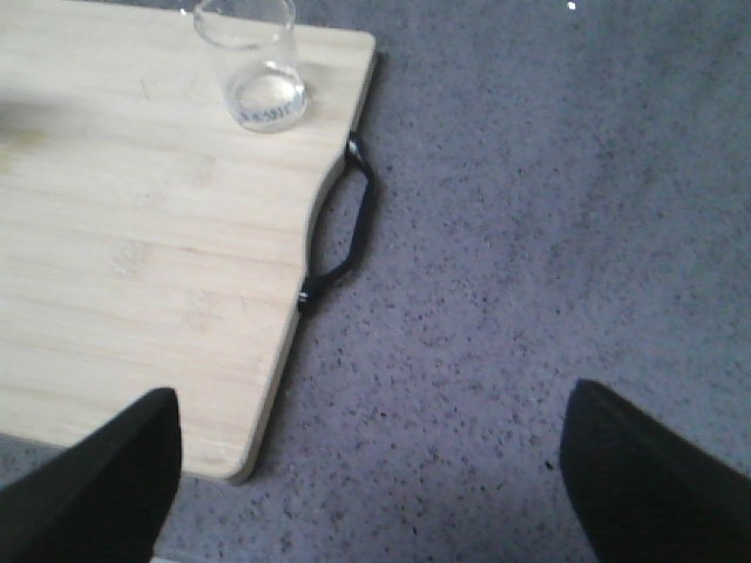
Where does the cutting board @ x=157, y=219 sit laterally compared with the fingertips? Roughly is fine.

11 cm left or so.

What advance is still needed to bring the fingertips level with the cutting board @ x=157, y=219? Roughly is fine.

Around 18 cm forward.

